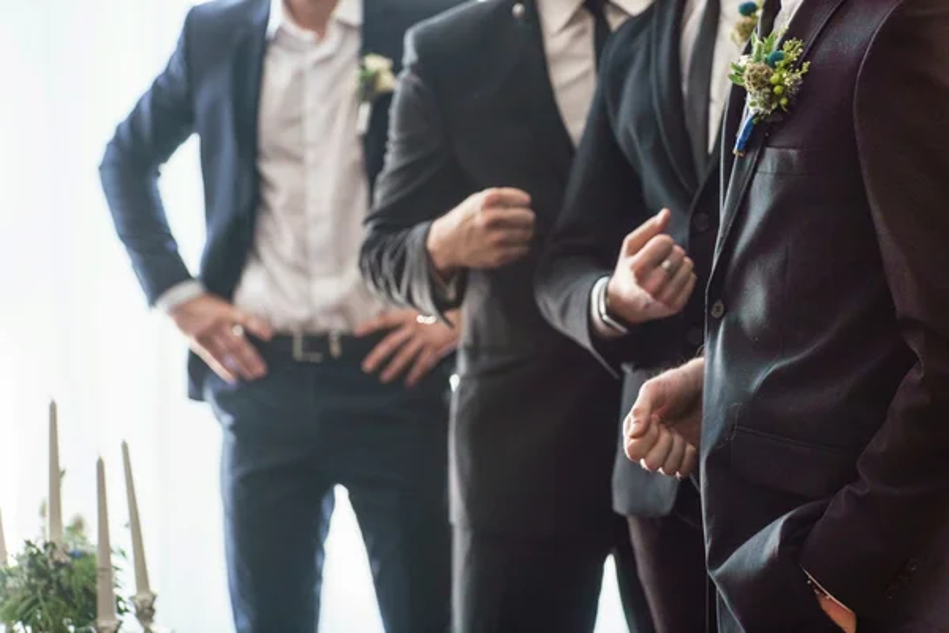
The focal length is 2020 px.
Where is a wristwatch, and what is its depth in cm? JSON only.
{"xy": [604, 309], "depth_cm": 261.7}
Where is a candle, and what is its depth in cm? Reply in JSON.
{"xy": [105, 556], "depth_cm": 267.0}
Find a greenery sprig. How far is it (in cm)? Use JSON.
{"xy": [769, 81], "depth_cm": 220.3}
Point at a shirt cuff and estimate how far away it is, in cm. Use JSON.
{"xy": [595, 312], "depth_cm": 263.9}
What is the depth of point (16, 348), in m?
3.417
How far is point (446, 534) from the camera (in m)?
2.991
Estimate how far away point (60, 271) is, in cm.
337.2
